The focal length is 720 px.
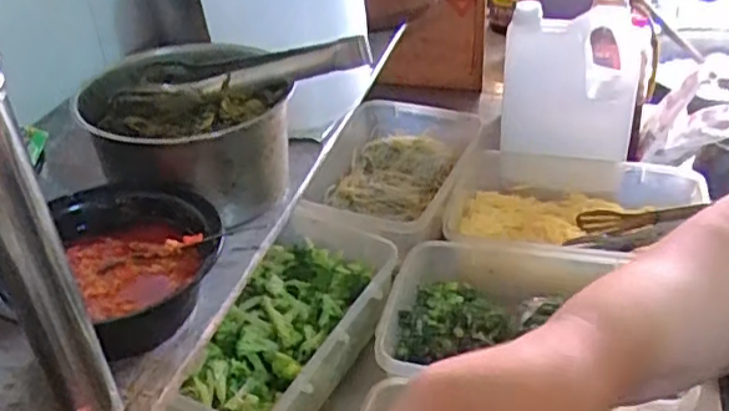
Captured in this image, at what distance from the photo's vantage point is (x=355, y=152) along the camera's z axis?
1166 millimetres

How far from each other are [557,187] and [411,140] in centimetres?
26.0

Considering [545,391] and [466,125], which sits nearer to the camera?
[545,391]

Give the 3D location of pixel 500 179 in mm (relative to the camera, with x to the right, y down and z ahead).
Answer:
(202, -38, 1071)

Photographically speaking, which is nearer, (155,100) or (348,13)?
(155,100)

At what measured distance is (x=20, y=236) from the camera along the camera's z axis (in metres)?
0.373

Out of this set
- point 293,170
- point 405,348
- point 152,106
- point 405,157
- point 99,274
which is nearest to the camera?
point 99,274

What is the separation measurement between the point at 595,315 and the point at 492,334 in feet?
1.602

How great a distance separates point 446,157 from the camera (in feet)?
3.888

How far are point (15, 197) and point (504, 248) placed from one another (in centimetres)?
58.2

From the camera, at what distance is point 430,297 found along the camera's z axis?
2.790 feet

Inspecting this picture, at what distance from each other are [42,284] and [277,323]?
0.438 metres

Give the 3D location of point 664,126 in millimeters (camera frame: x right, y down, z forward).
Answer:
(513, -135, 1235)

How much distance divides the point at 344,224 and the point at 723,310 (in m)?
0.611

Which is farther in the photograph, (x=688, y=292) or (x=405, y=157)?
(x=405, y=157)

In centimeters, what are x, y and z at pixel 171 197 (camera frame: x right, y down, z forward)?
(-15.5, -0.7, 57.7)

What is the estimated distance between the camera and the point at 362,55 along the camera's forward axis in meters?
0.651

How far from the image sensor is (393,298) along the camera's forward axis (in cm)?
78.9

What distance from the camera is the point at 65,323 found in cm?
41.4

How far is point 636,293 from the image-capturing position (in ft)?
1.036

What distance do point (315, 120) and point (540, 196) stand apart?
45.0 centimetres

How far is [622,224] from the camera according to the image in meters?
0.922

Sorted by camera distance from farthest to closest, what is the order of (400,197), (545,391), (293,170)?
(400,197) → (293,170) → (545,391)
